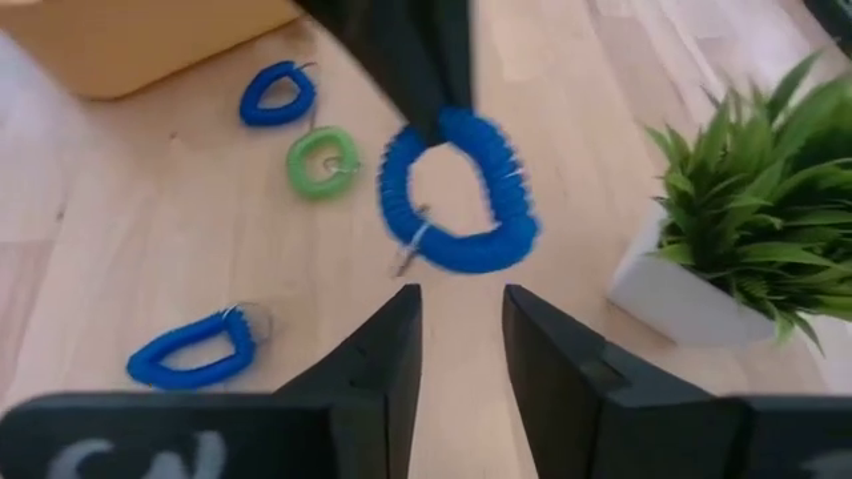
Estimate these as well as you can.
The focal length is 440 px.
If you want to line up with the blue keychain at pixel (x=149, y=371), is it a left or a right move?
Left.
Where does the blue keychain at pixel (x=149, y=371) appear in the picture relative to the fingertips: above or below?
Below.
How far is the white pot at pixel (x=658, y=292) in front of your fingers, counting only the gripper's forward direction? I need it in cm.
Roughly 9.3 cm.
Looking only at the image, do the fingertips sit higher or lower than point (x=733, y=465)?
Higher.
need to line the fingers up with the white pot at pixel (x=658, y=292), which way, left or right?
Right.
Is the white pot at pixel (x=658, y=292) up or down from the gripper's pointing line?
Down.
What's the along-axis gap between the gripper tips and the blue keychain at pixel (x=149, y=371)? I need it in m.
Roughly 0.070 m.
